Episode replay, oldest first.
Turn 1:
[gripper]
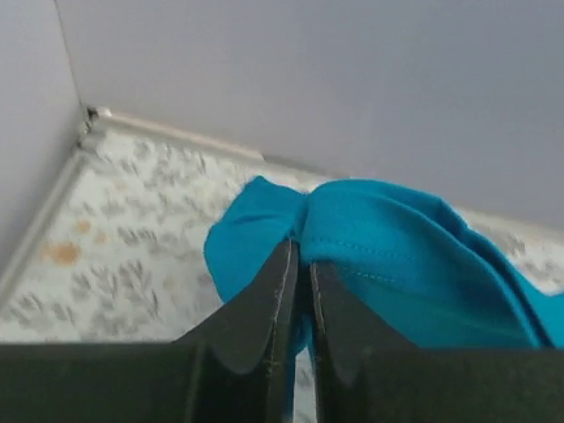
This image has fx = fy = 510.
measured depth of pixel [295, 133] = 67.7 cm
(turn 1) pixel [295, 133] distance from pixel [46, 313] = 36.1 cm
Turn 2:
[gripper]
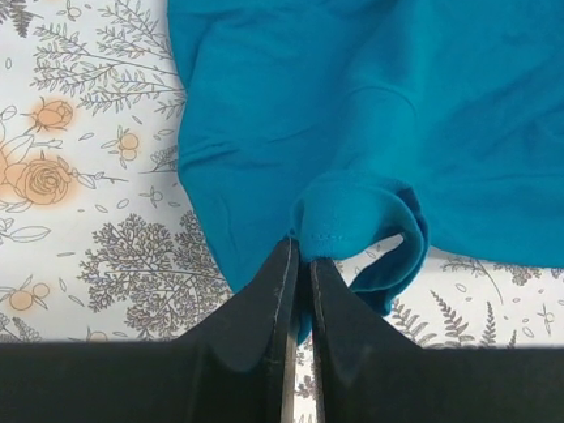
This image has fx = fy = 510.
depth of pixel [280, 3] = 32.4 cm
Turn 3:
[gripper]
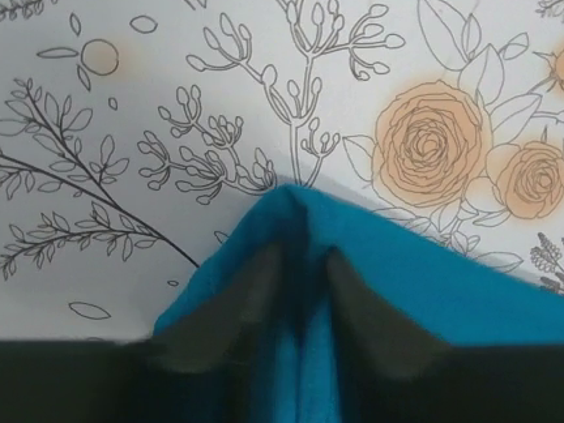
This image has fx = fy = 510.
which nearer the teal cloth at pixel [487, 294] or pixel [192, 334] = pixel [192, 334]
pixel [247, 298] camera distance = 10.0 cm
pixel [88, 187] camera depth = 13.9 cm
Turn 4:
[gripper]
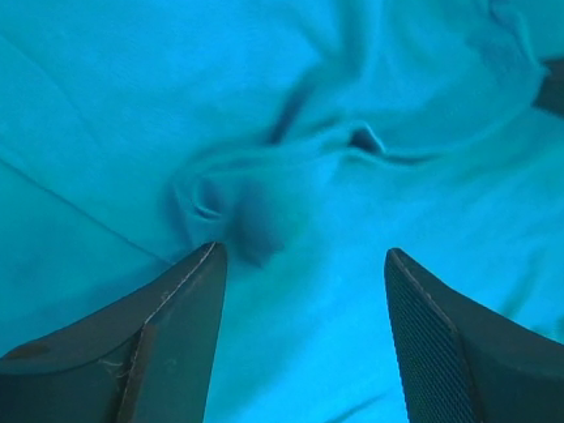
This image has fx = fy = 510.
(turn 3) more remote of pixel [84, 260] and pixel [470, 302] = pixel [470, 302]
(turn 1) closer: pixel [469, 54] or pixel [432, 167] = pixel [469, 54]
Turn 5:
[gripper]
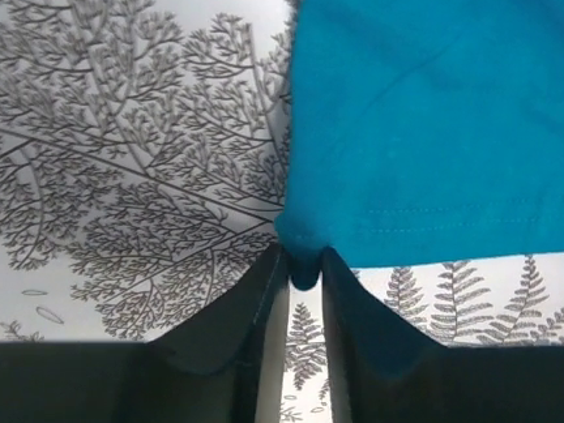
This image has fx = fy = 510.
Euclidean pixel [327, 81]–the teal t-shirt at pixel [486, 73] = 4.1 cm
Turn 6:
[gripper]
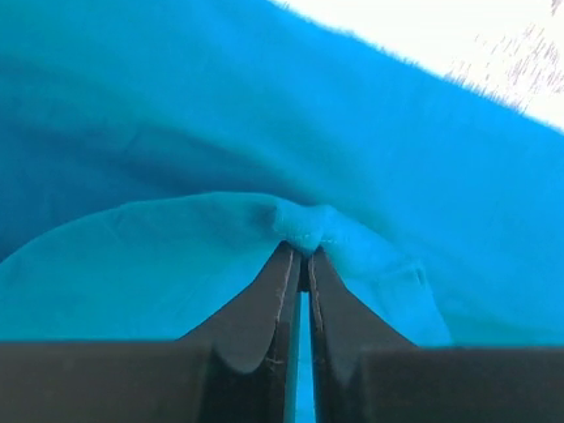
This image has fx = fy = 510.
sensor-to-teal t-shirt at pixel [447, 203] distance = 24.9 cm
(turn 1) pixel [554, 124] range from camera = 57.4 cm
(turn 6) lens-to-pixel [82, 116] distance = 18.1 cm
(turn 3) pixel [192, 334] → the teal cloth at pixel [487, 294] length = 12.4 cm
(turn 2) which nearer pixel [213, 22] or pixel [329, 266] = pixel [329, 266]
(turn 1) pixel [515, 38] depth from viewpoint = 49.8 cm
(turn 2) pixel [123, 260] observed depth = 30.1 cm
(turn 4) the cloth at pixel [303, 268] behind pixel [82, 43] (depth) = 5.3 cm
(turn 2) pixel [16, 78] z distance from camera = 29.9 cm
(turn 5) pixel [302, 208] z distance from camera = 13.7 cm
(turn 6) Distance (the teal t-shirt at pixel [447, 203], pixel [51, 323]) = 18.0 cm
